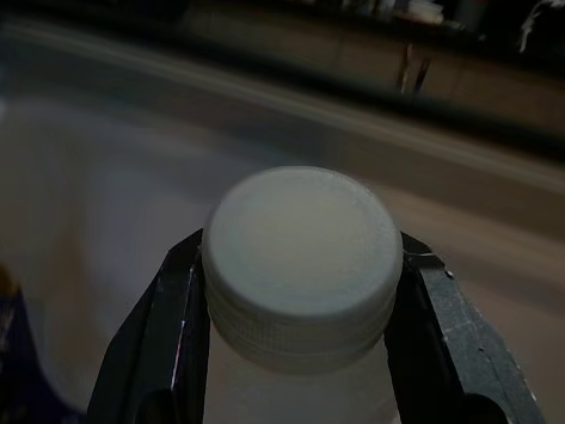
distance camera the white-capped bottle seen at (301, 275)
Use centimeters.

8.3 centimeters

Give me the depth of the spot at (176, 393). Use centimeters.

6.9 centimeters

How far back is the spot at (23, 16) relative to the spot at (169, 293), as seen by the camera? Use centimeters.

8.9 centimeters

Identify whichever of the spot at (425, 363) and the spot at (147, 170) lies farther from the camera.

the spot at (147, 170)

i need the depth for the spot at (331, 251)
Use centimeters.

8.6 centimeters

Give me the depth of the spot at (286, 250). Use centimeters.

8.6 centimeters

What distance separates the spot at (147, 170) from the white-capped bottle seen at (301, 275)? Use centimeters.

12.5 centimeters

